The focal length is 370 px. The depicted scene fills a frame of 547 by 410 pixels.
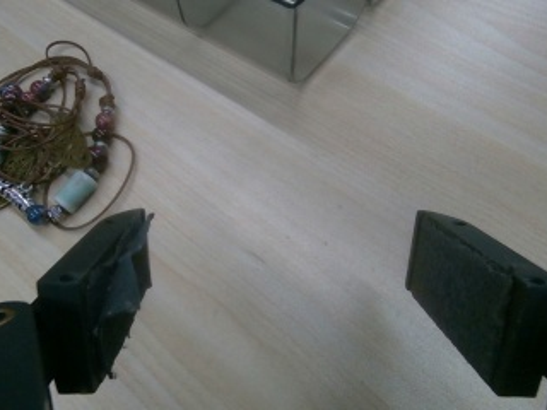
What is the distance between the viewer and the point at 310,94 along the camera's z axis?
16.3cm

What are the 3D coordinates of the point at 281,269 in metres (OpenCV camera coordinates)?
(0.002, 0.023, 0.132)

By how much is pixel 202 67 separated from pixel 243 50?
0.068ft

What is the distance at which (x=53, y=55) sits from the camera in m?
0.18

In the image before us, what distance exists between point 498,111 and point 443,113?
2.2 centimetres

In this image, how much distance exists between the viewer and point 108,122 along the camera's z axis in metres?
0.15

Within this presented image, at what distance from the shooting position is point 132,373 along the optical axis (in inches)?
4.66

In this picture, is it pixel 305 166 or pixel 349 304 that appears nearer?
pixel 349 304

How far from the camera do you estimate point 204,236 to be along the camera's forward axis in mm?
137

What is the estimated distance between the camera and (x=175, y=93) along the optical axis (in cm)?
16.5

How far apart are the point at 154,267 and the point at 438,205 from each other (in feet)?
0.35

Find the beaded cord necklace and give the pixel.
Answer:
[40, 142]

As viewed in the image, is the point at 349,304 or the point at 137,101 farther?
the point at 137,101

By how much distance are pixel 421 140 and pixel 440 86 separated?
30 millimetres

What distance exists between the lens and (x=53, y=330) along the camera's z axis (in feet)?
0.20

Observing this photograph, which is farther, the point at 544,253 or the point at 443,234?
the point at 544,253

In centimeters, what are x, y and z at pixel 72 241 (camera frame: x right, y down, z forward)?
(-7.8, 1.4, 13.7)

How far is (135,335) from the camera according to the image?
123 mm
